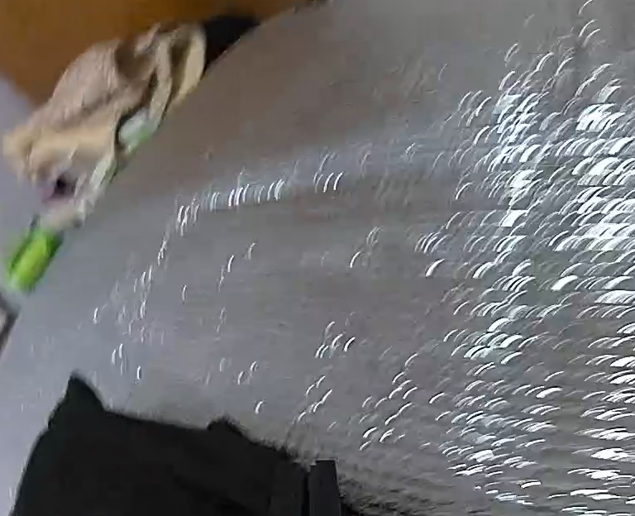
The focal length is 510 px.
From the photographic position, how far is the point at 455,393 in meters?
0.14

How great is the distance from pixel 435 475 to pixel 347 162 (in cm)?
15.8

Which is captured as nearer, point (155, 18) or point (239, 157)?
point (239, 157)

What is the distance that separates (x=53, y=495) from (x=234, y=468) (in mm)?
98

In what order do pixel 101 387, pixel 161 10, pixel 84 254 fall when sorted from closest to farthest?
pixel 101 387, pixel 84 254, pixel 161 10

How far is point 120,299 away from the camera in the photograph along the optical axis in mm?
303

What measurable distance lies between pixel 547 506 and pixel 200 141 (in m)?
0.36

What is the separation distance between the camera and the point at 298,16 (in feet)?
1.63

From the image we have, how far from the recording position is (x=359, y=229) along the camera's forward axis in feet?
0.68

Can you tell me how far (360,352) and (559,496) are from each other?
0.08 metres

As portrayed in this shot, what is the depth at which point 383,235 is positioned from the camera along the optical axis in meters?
0.19

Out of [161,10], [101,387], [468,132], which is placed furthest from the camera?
[161,10]

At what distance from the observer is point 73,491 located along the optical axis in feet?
0.58

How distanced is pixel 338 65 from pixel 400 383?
0.25 metres

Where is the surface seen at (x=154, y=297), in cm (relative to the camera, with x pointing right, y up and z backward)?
(-9.0, -2.0, -27.3)

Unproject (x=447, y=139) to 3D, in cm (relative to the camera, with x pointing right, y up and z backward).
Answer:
(5.5, 5.2, -21.0)

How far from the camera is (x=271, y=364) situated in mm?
185

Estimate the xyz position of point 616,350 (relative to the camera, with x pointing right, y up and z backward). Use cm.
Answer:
(7.8, -2.1, -11.5)

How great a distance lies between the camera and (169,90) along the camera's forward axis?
808mm

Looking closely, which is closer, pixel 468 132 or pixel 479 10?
pixel 468 132

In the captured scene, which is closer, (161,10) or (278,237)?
(278,237)

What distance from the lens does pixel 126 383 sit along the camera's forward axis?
0.780ft

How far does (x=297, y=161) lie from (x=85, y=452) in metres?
0.18
